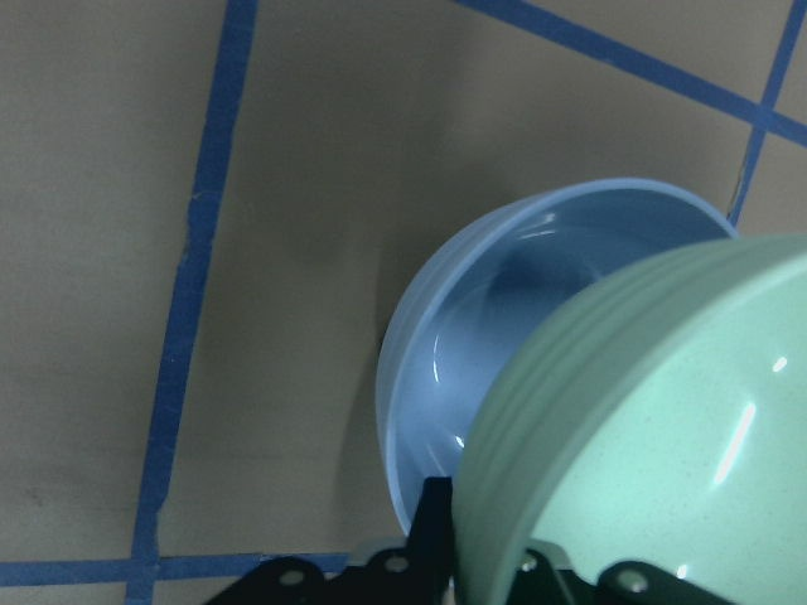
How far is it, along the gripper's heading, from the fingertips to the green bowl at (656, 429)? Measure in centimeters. To be level with the green bowl at (656, 429), the gripper must still advance 0.9 centimeters.
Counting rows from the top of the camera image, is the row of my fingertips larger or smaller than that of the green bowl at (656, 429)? The row number is larger for the fingertips.
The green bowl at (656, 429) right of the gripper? yes
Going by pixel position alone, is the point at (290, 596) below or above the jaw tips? The point at (290, 596) appears below the jaw tips in the camera image.
